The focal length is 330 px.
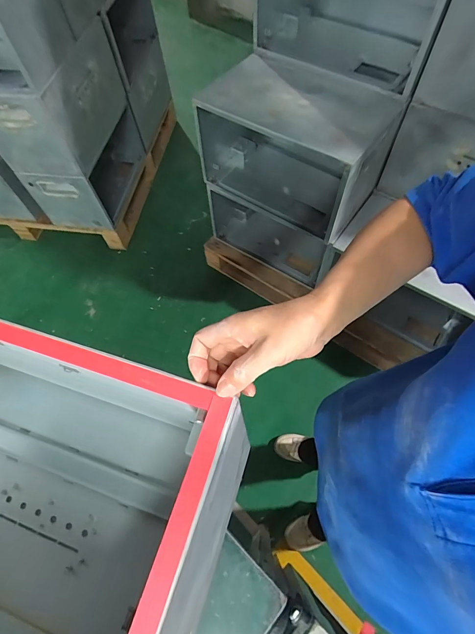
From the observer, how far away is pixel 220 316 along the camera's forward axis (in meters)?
1.511

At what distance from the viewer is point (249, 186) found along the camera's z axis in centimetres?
120.9

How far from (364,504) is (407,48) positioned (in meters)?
1.445

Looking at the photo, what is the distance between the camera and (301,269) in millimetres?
1403

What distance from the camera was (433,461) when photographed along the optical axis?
0.217 m

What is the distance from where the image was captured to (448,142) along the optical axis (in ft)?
3.329

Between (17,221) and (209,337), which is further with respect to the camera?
(17,221)

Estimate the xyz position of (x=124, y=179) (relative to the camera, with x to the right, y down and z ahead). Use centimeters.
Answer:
(-57.0, -69.4, 166.7)

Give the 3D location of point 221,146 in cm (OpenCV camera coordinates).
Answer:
(-6.2, -64.2, 124.6)

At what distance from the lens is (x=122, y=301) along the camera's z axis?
60.90 inches

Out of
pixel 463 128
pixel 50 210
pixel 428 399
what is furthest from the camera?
pixel 50 210

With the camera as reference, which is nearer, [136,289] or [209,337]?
[209,337]

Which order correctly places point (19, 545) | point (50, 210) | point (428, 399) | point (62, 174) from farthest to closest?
point (50, 210) → point (62, 174) → point (19, 545) → point (428, 399)

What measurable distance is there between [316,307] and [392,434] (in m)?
0.123

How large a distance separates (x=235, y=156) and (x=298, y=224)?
395 millimetres

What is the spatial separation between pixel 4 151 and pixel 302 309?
4.957ft

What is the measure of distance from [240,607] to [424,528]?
0.342 meters

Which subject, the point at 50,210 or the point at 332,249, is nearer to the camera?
the point at 332,249

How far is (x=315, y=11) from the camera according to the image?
1146 mm

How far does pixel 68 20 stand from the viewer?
112.9cm

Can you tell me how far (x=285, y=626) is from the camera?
431mm

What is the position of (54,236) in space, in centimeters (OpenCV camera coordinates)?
(-96.7, -42.5, 174.1)

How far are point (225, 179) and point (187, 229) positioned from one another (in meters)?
0.561
